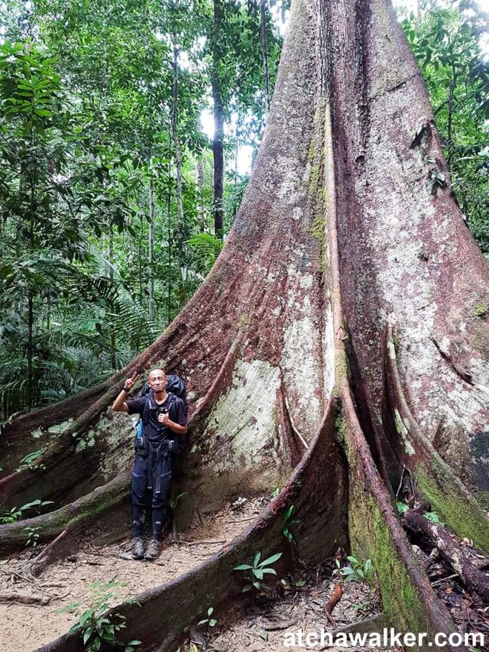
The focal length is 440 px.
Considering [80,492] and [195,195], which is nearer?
[80,492]

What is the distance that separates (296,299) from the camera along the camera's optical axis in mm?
3840

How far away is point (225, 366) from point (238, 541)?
1516 millimetres

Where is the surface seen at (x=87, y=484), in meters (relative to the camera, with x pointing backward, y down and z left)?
(-3.50, 1.26, 1.25)

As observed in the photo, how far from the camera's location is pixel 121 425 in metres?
3.65

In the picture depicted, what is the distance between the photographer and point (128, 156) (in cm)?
557

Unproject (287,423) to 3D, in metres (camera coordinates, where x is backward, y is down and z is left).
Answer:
(-3.40, 0.75, -0.33)

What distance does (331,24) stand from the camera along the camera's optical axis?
17.0ft

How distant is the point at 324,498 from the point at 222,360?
1556 millimetres

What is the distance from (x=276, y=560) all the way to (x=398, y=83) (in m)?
4.65

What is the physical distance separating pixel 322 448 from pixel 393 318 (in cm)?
153

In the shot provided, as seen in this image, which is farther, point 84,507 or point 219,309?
point 219,309

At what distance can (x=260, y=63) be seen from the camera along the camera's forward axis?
9.37 m

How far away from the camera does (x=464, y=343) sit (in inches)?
129

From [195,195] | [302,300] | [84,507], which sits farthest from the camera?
[195,195]

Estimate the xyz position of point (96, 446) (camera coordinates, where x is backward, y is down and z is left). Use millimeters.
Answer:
(-3570, 978, 1198)

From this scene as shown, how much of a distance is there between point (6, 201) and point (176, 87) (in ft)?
17.8

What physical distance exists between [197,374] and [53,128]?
3.71 meters

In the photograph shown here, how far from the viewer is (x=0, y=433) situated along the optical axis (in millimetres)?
3807

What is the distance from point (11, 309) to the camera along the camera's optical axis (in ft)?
16.5

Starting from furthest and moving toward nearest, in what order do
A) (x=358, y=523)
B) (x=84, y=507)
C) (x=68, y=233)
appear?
(x=68, y=233) > (x=84, y=507) > (x=358, y=523)

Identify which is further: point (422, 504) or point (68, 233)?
point (68, 233)

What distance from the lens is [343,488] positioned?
102 inches
